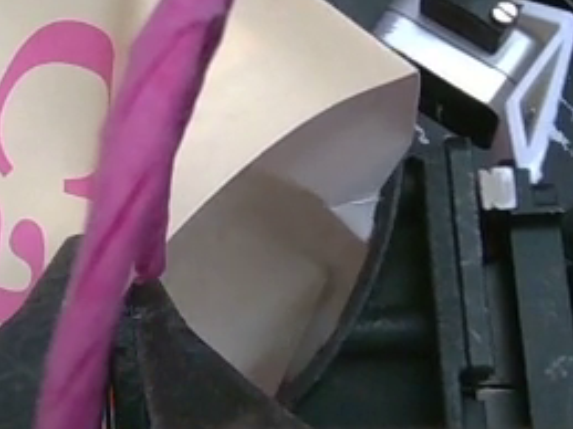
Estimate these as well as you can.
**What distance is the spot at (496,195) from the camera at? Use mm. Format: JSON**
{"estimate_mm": 209}

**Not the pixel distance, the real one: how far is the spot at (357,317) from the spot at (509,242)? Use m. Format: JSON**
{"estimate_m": 0.035}

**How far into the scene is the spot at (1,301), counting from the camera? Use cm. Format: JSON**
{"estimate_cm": 14.3}

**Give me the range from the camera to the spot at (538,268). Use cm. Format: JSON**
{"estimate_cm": 20.8}

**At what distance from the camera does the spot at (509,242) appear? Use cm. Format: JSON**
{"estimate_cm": 21.0}

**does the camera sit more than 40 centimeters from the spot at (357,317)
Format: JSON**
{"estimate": false}

